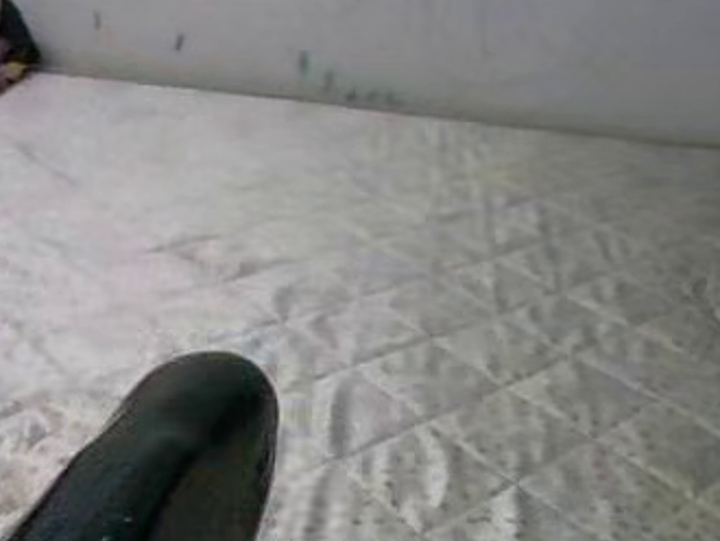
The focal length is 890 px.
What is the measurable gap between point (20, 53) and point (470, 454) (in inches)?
40.38

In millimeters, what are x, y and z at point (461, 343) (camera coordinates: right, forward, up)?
(95, 829, -69)

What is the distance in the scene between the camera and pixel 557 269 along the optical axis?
3.191 feet

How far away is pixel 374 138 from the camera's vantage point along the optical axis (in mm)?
1295

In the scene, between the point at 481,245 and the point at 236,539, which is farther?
the point at 481,245

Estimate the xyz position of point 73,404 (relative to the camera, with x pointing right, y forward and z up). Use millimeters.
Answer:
(-222, 727, -107)

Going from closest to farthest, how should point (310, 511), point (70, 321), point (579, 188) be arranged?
point (310, 511), point (70, 321), point (579, 188)

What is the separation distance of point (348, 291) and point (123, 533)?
2.734 ft

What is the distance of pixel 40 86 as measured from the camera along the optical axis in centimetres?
137.8

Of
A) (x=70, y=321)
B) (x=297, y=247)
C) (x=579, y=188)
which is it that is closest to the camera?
(x=70, y=321)

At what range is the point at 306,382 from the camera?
29.95 inches

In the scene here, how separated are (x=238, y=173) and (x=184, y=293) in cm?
30.0

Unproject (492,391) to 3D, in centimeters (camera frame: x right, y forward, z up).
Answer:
(11.5, 76.3, -10.6)

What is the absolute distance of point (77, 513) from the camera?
70 millimetres

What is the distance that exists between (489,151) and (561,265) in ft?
1.125

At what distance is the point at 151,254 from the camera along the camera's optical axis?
3.119 ft

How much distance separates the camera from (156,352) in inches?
31.21

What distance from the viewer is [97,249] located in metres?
0.955

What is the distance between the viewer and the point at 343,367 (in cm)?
78.3

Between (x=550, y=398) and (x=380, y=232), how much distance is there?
0.342 m

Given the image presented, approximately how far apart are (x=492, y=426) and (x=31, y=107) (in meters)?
0.872

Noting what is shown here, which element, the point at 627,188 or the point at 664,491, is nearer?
the point at 664,491

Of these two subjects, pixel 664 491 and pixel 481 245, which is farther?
pixel 481 245
